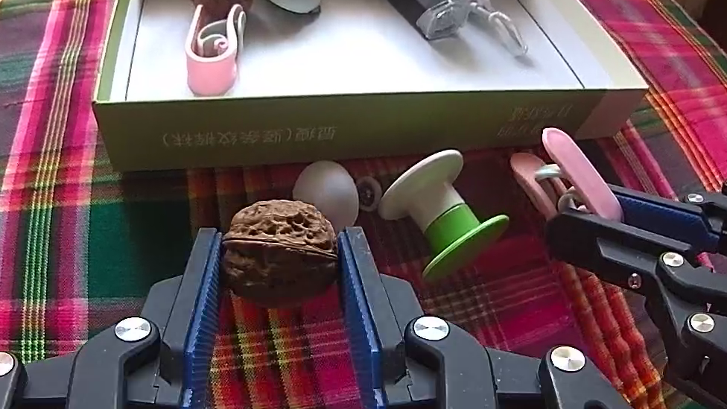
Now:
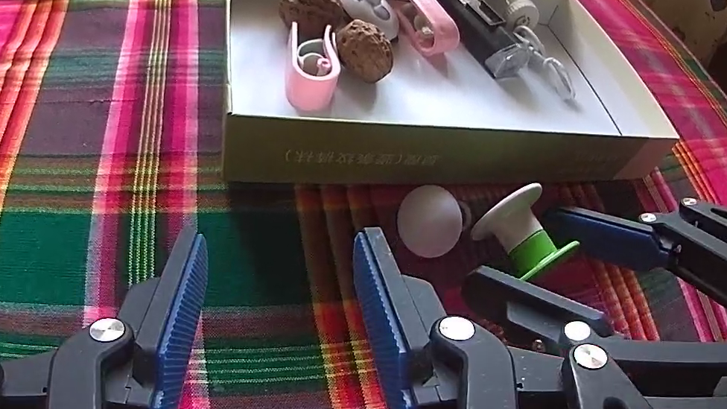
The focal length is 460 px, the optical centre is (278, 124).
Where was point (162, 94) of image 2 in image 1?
[69, 91]
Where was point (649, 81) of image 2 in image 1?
[619, 30]
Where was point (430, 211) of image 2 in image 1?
[322, 188]
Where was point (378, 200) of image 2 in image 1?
[278, 180]
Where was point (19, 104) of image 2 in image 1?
out of view
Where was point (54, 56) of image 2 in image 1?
out of view
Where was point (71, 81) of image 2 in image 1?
out of view
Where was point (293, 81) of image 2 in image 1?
[189, 65]
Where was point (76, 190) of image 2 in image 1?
out of view
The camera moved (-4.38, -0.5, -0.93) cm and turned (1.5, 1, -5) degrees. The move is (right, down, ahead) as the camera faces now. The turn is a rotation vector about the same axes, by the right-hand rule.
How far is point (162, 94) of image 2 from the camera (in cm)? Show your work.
In image 1: (69, 91)
Lens distortion: too large to triangulate
Depth by eye ≈ 19.9 cm
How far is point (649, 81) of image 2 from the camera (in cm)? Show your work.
In image 1: (619, 30)
Lens distortion: too large to triangulate
Depth by eye ≈ 28.6 cm
